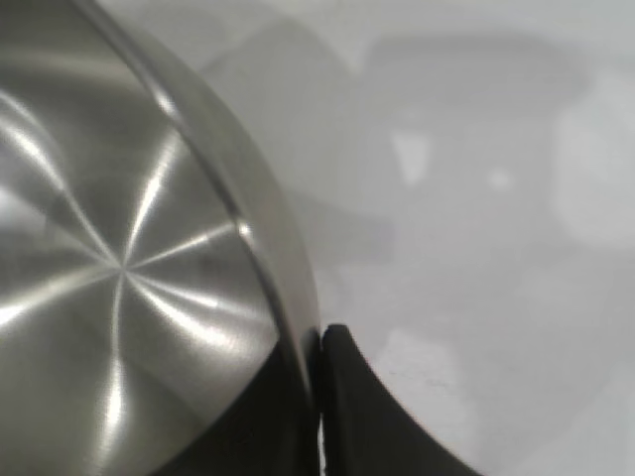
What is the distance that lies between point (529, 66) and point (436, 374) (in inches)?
6.01

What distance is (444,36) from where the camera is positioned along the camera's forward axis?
23.8 cm

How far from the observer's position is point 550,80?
228 millimetres

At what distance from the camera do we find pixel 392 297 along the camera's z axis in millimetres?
263

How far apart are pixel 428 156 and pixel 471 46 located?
0.053 meters

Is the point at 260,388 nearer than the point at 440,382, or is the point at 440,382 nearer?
the point at 260,388

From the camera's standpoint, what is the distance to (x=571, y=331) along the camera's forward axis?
0.235 m

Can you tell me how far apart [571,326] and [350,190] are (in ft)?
0.399

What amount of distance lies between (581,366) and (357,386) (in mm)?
187

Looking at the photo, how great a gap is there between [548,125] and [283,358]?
18.7 centimetres

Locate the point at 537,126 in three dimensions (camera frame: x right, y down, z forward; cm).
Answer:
(9.9, -4.6, 23.4)

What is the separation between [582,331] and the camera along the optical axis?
233mm

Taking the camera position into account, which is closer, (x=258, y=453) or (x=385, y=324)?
(x=258, y=453)

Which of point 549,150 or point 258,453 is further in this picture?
point 549,150

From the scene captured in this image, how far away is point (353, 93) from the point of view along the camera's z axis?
25.7 cm

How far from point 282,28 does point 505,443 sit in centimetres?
23.4

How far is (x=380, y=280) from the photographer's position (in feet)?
0.868

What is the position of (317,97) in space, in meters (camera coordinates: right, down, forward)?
(-0.001, -0.067, 0.263)

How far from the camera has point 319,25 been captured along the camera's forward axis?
25.3 centimetres

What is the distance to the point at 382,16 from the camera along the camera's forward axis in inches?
9.66

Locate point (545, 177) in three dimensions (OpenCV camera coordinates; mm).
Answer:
(103, -23, 236)
